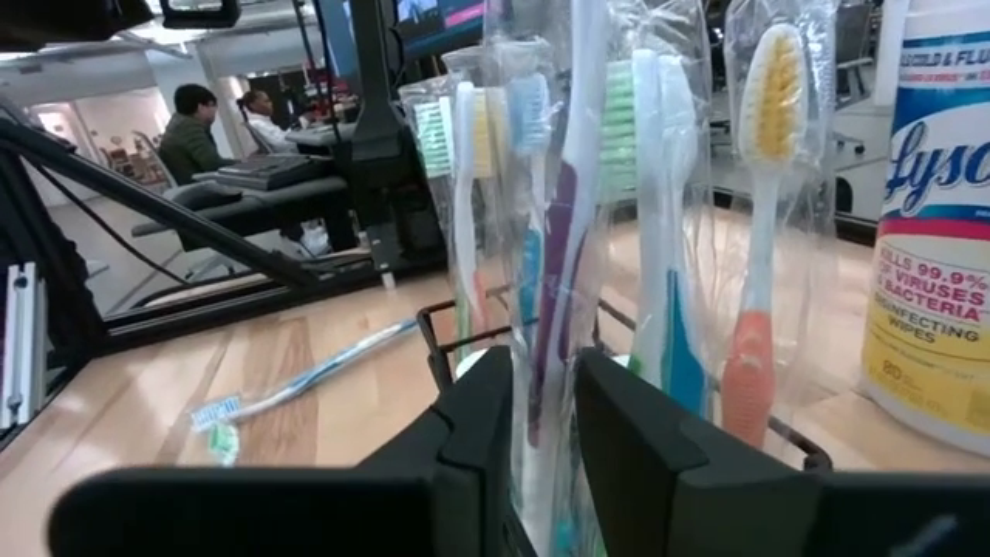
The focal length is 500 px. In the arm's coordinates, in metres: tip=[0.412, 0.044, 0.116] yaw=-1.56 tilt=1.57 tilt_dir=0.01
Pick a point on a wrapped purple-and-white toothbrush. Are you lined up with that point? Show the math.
Wrapped purple-and-white toothbrush: pixel (557, 232)
Going straight down, the gripper lands at: (543, 364)
Gap right in the picture ≈ 0.008 m
Gap up in the picture ≈ 0.006 m
Picture right, in the arm's axes = (cos(yaw), sin(yaw)) = (cos(-1.56), sin(-1.56)) = (0.011, -1.000)
Picture up, in the arm's axes = (-sin(yaw), cos(yaw)) = (1.000, 0.011)
Move = gap right × picture right + gap up × picture up = 0.008 × (0.011, -1.000) + 0.006 × (1.000, 0.011) = (0.006, -0.008) m
Target = tip + move = (0.412, 0.044) + (0.006, -0.008) = (0.418, 0.036) m
Length of the move = √(0.006² + (-0.008)²) = 0.010 m
Lined up (within 0.02 m)? 0.010 < 0.02, so yes
